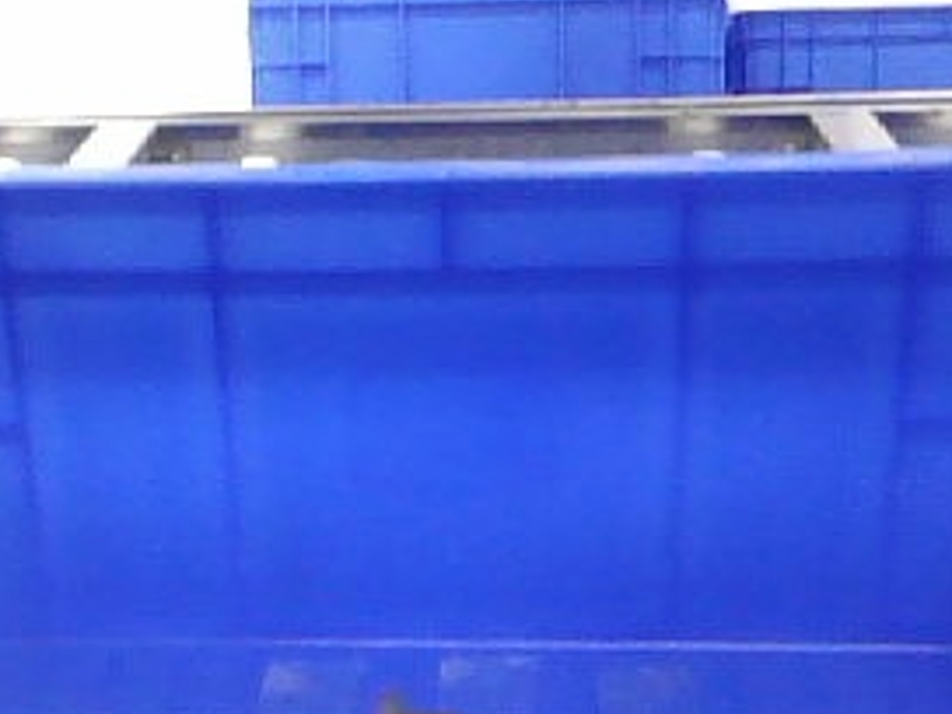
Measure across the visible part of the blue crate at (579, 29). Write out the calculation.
Real size ≈ 42.2 cm
Opposite edges: (253, 39), (726, 27)
Size in pixels = √((726 - 253)² + (39 - 27)²) = 473 px
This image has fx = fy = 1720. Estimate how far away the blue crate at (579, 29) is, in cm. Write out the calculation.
Depth = focal length × real size / size in pixels = 1720 × 42.2 / 473 = 153.5 cm
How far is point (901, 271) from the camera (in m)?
0.50
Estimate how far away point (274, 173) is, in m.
0.51
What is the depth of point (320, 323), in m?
0.52
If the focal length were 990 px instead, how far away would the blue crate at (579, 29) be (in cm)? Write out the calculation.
Depth = focal length × real size / size in pixels = 990 × 42.2 / 473 = 88.3 cm
